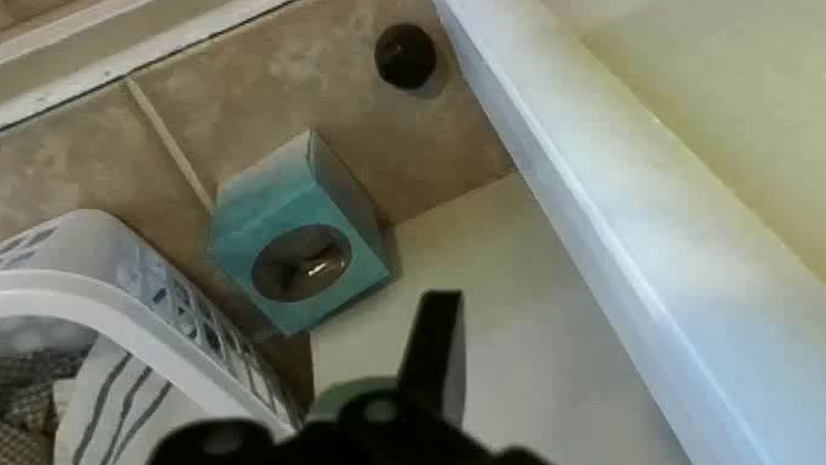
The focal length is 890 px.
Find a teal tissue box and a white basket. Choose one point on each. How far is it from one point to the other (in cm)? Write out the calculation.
Teal tissue box: at (273, 209), depth ≈ 74.7 cm
White basket: at (35, 294), depth ≈ 63.7 cm
Difference in the image plane ≈ 15.1 cm
Depth difference = 74.7 - 63.7 = 11.0 cm
Straight-line distance = √(difference in the image plane² + depth difference²) = √(15.1² + 11.0²) = 18.7 cm
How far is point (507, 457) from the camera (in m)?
0.098
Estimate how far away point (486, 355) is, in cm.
70.3
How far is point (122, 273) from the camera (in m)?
0.711
